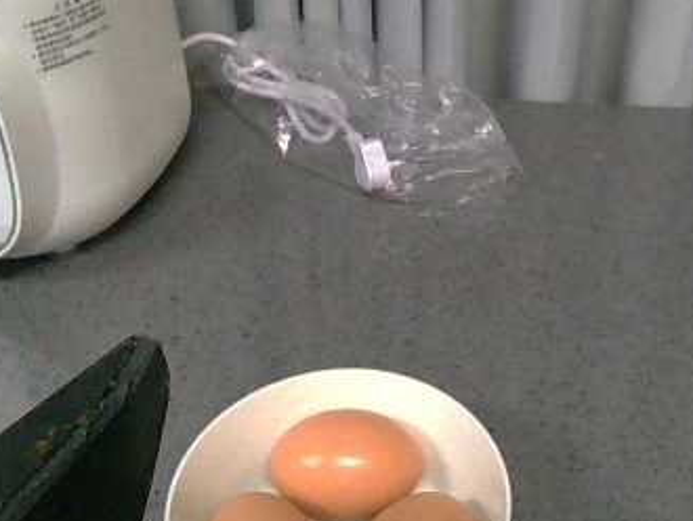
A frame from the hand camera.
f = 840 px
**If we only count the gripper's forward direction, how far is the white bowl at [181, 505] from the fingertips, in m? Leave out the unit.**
0.116

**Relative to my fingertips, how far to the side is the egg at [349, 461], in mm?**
36 left

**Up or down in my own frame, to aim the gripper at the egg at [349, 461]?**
down

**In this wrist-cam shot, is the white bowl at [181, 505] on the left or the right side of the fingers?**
left

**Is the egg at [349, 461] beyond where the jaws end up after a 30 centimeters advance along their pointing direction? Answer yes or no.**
No.

